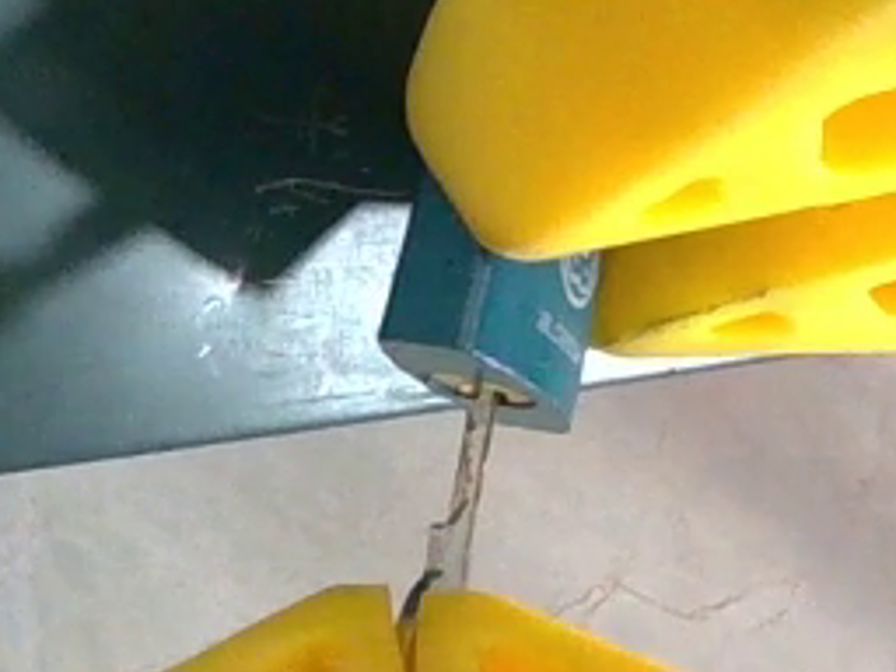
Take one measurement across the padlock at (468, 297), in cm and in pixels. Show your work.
Real size ≈ 1.5 cm
Endpoints: (396, 269), (585, 344)
Size in pixels = √((585 − 396)² + (344 − 269)²) = 203 px
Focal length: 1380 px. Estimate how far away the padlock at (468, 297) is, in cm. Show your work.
Depth = focal length × real size ÷ size in pixels = 1380 × 1.5 ÷ 203 = 10.2 cm
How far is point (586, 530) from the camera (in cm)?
23.1
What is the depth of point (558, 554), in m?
0.224
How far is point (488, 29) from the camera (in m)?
0.091
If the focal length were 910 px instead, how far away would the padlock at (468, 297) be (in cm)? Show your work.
Depth = focal length × real size ÷ size in pixels = 910 × 1.5 ÷ 203 = 6.7 cm
